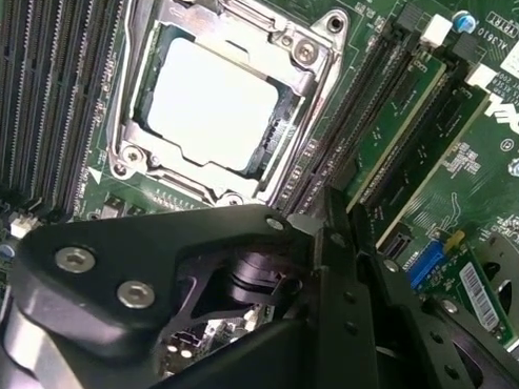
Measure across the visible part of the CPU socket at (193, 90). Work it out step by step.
True size: about 7.7 cm
Opposite edges: (123, 76), (319, 116)
Size in pixels = sqrt((319 - 123)^2 + (116 - 76)^2) = 200 px
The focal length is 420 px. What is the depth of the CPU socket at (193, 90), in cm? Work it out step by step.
Distance from the camera = focal length * true size / size in pixels = 420 * 7.7 / 200 = 16.2 cm
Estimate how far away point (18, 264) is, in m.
0.07
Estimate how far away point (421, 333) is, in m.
0.09
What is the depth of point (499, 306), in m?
0.14
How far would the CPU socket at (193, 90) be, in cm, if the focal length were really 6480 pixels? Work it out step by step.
Distance from the camera = focal length * true size / size in pixels = 6480 * 7.7 / 200 = 249.5 cm
